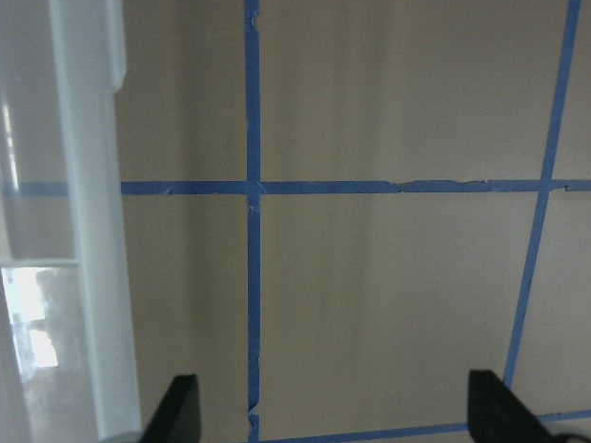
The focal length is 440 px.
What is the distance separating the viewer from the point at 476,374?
13.9 centimetres

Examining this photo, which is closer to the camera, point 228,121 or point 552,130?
point 228,121

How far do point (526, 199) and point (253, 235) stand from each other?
0.227 m

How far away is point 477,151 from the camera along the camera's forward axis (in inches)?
13.67

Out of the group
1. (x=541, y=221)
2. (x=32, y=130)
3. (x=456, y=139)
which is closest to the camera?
(x=32, y=130)

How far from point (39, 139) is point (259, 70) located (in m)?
0.157

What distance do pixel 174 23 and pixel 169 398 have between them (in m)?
0.248

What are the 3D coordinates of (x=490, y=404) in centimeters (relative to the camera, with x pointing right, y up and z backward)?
(5.6, -5.3, -12.7)

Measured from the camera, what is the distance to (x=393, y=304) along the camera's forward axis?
14.92 inches

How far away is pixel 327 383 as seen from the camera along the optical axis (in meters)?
0.394

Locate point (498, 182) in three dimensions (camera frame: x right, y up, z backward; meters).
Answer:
(0.164, 0.032, -0.358)

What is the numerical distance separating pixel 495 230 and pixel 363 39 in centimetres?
19.0

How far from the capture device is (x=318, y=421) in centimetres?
40.5

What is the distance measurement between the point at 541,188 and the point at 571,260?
3.11 inches

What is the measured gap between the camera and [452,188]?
13.93 inches

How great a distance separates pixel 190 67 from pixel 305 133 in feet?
0.300

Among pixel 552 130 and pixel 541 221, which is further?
pixel 541 221

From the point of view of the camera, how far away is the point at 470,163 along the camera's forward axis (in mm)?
350

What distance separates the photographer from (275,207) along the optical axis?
0.339 m

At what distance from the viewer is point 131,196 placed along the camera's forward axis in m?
0.322

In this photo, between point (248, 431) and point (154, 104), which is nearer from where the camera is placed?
point (154, 104)

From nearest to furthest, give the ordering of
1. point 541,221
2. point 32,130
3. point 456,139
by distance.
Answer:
point 32,130 < point 456,139 < point 541,221

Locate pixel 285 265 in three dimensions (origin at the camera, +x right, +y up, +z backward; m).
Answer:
(-0.008, -0.035, -0.354)
